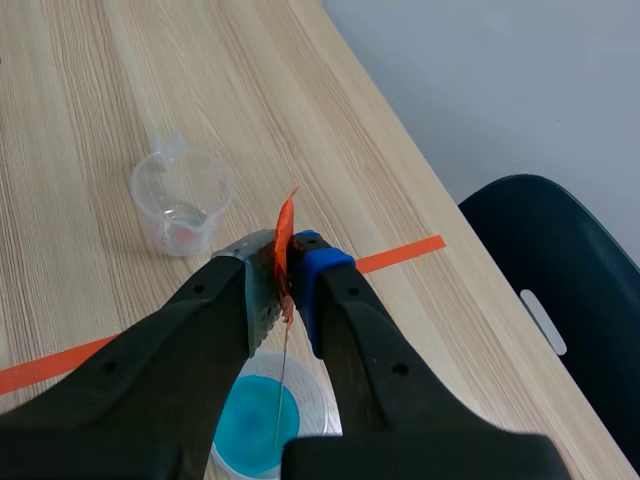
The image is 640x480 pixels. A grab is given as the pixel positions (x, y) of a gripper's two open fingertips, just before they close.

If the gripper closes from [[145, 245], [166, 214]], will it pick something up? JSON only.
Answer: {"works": true}

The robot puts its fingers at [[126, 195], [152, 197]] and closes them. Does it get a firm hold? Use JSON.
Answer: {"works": true}

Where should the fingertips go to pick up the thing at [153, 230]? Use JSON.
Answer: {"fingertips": [[122, 201], [156, 202]]}

